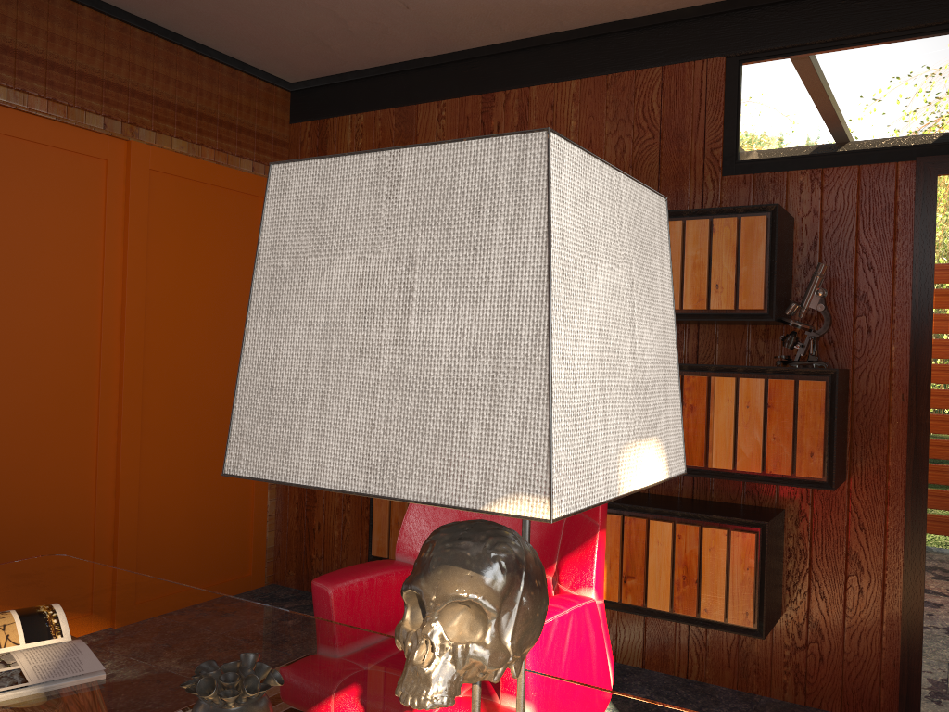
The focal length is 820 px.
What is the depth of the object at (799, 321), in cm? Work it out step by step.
Endpoints: (819, 262), (808, 366)
Physical size: about 35.5 cm
Size in pixels = sqrt((819 - 808)^2 + (366 - 262)^2) = 105 px
Depth = focal length * physical size / size in pixels = 820 * 35.5 / 105 = 277.2 cm
